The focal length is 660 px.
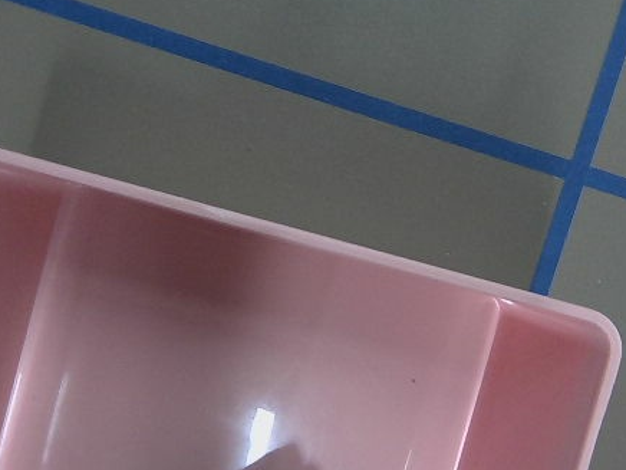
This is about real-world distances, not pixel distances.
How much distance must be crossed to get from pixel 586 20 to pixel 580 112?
1.80 inches

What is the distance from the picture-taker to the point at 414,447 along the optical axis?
335 millimetres

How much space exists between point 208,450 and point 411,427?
101mm

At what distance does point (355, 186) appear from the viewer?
12.93 inches

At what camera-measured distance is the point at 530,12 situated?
324 mm

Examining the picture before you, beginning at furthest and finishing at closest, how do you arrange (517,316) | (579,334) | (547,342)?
1. (517,316)
2. (547,342)
3. (579,334)

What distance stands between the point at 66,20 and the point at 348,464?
0.843 feet

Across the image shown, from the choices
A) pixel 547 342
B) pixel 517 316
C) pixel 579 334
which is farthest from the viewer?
pixel 517 316

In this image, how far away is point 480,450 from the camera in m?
0.323

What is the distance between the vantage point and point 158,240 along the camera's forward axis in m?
0.325

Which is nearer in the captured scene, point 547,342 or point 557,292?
point 547,342

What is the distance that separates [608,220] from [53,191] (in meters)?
0.271

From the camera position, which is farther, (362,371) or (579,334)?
(362,371)

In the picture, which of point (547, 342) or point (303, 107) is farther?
point (303, 107)

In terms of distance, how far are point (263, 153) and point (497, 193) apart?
11.9 centimetres

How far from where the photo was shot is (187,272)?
1.072 ft

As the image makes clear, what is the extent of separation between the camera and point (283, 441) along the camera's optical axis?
33.3 cm

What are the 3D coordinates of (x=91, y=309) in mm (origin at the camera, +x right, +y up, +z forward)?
(-107, -36, 326)

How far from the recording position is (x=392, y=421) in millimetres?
334

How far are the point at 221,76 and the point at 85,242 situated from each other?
0.103 metres

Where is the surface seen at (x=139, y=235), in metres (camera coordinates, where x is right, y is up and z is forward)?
(-0.084, 0.000, 0.325)

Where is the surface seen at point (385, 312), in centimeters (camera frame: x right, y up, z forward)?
(3.6, -3.9, 33.0)

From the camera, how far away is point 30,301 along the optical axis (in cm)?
32.0
